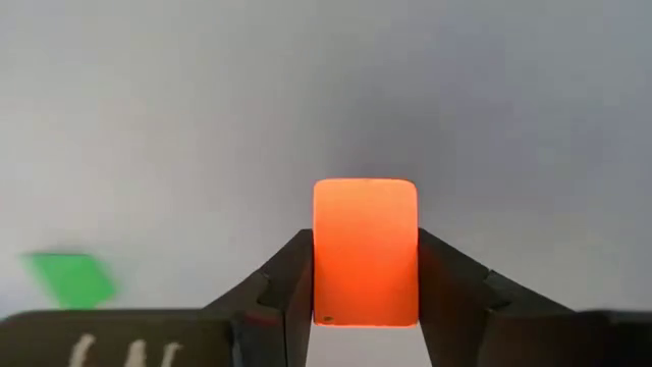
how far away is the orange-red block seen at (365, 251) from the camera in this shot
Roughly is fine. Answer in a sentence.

The camera sees the orange-red block seen at (365, 251) at a depth of 0.09 m.

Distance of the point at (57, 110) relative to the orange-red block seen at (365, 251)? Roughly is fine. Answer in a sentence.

Between the orange-red block seen at (365, 251) and the point at (57, 110), the distance is 0.16 m.

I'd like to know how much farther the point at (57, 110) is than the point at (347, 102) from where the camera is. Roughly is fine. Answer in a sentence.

Behind the point at (347, 102), at a greater camera distance, sits the point at (57, 110), by 0.04 m.

